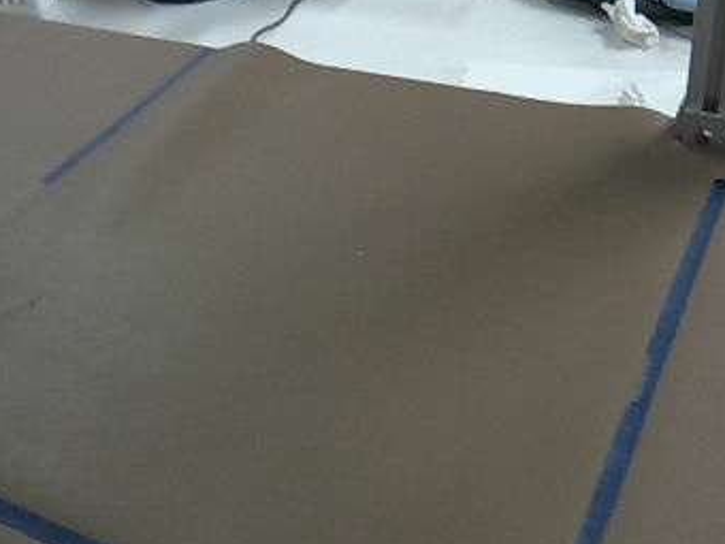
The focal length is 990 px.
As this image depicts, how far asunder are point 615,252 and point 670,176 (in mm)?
76

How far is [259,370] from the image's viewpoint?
1.571ft

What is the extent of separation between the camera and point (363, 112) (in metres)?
0.639

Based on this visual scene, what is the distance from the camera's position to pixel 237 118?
0.647 meters

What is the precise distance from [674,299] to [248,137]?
0.286m

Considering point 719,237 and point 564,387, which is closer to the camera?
point 564,387

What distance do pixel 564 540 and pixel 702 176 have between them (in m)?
0.254

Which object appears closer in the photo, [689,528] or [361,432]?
[689,528]

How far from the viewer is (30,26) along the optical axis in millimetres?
776

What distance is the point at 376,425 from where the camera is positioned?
1.470ft

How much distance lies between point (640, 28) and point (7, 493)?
2.126 ft

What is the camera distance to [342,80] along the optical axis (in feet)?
2.202

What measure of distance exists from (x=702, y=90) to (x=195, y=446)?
0.347 meters

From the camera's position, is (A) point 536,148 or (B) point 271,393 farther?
(A) point 536,148

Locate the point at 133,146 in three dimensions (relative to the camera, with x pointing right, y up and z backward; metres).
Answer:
(-0.148, 0.082, -0.635)

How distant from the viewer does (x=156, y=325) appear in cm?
51.0

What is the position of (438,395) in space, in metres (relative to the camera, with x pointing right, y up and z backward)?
(0.035, -0.057, -0.457)

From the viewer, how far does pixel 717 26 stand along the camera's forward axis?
535 mm

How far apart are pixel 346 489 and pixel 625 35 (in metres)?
0.581

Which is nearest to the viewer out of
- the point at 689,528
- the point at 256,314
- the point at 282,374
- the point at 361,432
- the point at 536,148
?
the point at 689,528

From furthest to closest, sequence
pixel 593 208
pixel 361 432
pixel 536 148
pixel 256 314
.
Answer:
pixel 536 148 > pixel 593 208 > pixel 256 314 > pixel 361 432

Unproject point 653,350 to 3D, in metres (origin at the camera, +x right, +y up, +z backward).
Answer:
(0.136, -0.037, -0.464)

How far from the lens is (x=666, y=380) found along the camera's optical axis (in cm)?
45.1
